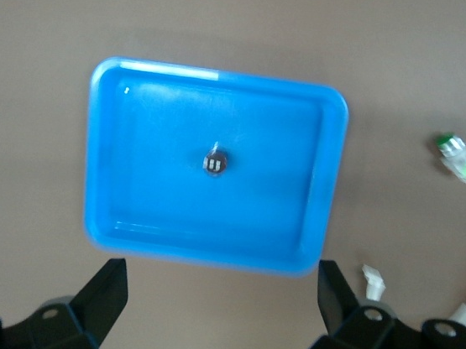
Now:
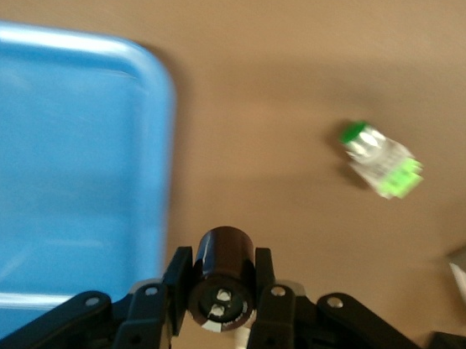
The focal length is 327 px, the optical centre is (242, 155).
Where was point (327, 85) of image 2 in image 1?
[429, 114]
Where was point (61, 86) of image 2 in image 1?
[283, 113]
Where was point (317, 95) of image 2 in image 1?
[423, 119]
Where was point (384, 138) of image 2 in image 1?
[464, 145]
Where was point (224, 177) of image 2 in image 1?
[365, 166]
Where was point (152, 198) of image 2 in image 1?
[329, 175]
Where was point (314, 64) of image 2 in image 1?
[421, 102]
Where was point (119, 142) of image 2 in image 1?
[309, 144]
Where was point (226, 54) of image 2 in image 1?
[372, 96]
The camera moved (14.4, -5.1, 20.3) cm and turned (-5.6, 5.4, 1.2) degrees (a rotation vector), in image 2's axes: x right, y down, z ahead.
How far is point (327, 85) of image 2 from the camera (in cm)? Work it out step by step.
In image 1: (429, 114)
Lens distortion: small
Corrected for the turn = (429, 114) rotated by (5.6, -5.4, -1.2) degrees = (392, 80)
Parallax in x = 392 - 327 = 65 px
Pixels from centre = 392 - 242 = 150 px
Depth = (focal length * move right - pixels from centre * move ahead) / parallax = (327 * 14.4 - 150 * 20.3) / 65 = (4708.8 - 3045) / 65 = 1663.8 / 65 = 25.6 cm
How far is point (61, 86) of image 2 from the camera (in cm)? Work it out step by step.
In image 1: (283, 113)
Lens distortion: small
Corrected for the turn = (283, 113) rotated by (5.6, -5.4, -1.2) degrees = (251, 80)
Parallax in x = 251 - 61 = 190 px
Pixels from centre = 251 - 242 = 9 px
Depth = (focal length * move right - pixels from centre * move ahead) / parallax = (327 * 14.4 - 9 * 20.3) / 190 = (4708.8 - 182.7) / 190 = 4526.1 / 190 = 23.8 cm
